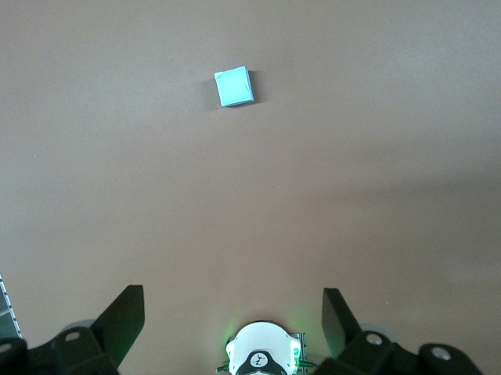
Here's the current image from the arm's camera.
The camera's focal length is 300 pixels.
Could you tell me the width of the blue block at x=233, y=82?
6.0 cm
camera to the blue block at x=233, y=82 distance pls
56.2 cm
